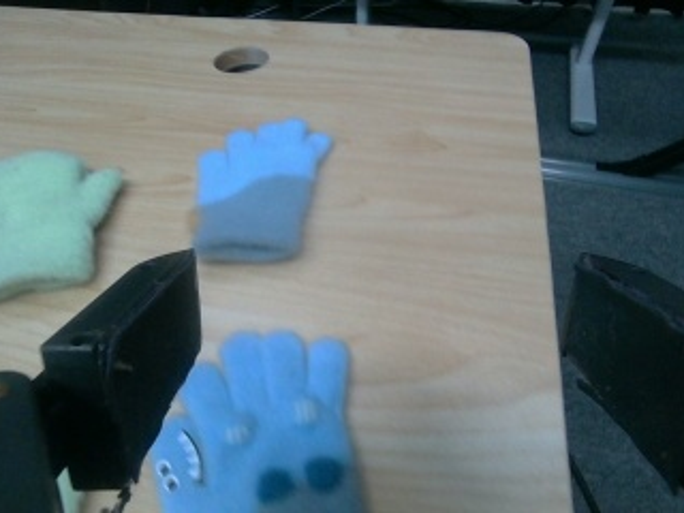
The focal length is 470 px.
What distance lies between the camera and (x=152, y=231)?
0.276m

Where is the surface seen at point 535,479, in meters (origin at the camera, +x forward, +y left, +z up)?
(0.182, -0.076, -0.087)

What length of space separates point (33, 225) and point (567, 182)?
3.863ft

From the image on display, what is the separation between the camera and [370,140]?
1.082 feet

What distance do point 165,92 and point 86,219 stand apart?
0.547ft

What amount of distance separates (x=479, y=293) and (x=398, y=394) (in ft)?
0.232

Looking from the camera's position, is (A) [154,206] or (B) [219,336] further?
(A) [154,206]

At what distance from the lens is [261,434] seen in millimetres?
185

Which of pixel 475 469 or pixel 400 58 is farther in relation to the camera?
pixel 400 58

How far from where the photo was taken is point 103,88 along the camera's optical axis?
39.0cm

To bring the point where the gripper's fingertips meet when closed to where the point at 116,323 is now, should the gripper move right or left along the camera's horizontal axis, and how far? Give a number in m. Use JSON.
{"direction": "left", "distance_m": 0.040}

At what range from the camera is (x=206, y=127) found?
34.7 centimetres

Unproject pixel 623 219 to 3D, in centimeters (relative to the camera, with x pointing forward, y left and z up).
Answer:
(107.4, -64.7, 8.6)

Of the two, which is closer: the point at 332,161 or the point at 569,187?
the point at 332,161

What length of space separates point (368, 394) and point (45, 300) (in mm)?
179

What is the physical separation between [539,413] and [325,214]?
0.156 meters

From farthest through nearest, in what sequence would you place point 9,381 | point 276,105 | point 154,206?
point 276,105
point 154,206
point 9,381

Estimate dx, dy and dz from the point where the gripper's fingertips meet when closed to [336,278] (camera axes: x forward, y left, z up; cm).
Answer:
(13.6, 1.0, -0.6)

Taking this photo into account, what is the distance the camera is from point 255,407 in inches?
7.64

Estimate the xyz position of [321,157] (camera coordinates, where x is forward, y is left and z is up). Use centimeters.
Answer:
(31.0, 1.4, 6.6)

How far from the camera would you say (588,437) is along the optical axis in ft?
2.517

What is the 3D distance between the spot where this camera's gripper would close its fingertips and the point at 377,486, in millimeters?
109

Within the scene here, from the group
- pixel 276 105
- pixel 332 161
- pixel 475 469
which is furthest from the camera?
pixel 276 105

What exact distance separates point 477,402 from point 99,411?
0.565 feet

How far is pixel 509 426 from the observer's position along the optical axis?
19.5 cm

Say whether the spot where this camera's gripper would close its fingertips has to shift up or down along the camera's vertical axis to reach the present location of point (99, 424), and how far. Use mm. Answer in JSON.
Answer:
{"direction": "down", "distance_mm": 17}

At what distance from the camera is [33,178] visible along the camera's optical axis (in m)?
0.275
